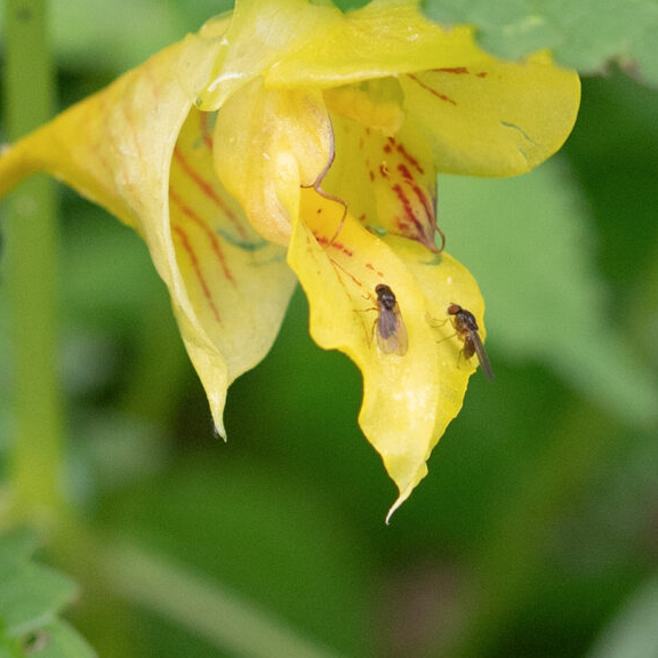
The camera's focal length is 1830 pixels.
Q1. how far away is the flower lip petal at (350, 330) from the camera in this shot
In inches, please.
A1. 2.9 in.

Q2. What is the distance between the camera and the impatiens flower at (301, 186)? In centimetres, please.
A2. 7.7 cm.

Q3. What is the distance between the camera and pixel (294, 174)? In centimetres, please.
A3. 7.6 cm.

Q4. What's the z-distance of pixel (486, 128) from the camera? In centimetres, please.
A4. 8.1 cm.

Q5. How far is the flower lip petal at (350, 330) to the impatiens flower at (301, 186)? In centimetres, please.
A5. 0.7 cm.

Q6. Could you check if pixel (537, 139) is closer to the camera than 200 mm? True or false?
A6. True.

